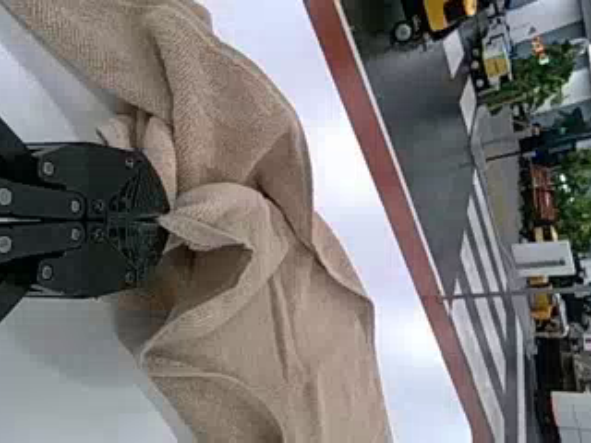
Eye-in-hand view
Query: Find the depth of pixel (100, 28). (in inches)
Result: 11
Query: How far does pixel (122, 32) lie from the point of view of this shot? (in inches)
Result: 11
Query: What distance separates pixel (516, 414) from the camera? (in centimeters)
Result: 546
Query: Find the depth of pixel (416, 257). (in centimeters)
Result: 320
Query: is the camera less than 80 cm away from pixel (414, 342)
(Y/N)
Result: Y
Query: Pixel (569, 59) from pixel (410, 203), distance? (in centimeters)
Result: 737
